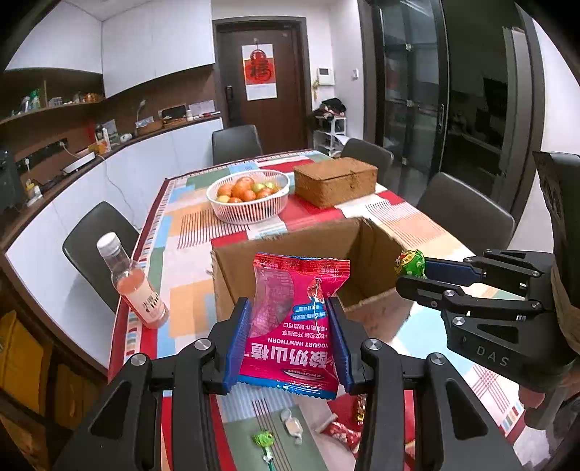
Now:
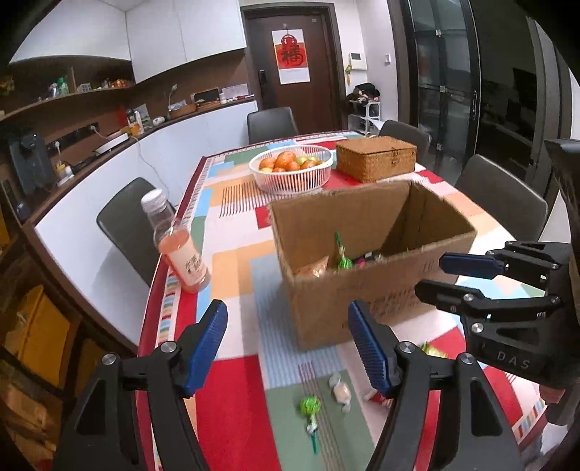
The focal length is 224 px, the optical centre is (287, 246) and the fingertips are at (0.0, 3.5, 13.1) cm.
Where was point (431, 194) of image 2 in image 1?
[381, 231]
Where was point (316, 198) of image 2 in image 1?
[260, 242]
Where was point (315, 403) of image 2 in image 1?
[268, 437]
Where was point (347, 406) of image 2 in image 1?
[299, 439]
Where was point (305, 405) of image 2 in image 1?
[258, 439]
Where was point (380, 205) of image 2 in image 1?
[329, 244]
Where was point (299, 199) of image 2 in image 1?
[243, 245]
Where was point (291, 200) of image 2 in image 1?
[237, 243]
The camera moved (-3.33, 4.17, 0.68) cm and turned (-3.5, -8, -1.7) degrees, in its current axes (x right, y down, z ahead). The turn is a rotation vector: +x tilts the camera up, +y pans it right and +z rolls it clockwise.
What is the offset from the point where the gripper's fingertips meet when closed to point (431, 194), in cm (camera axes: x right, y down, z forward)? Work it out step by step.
In image 1: (381, 231)
Lens distortion: too large to triangulate
Depth: about 26.5 cm
Right of the camera: about 20.6 cm
Down from the camera: about -7.5 cm
From the fingertips = (right, down, depth) - fingertips = (20.6, -7.5, 26.5) - (0.0, 3.5, 13.1) = (20.6, -11.0, 13.4) cm
Between the fingers? no
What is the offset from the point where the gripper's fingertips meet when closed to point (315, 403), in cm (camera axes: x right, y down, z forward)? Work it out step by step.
In image 1: (268, 437)
Lens distortion: too large to triangulate
Depth: about 20.3 cm
Right of the camera: about 3.2 cm
Down from the camera: about 17.6 cm
From the fingertips = (right, down, depth) - fingertips = (3.2, 17.6, 20.3) - (0.0, 3.5, 13.1) = (3.2, 14.1, 7.2) cm
Between the fingers? no
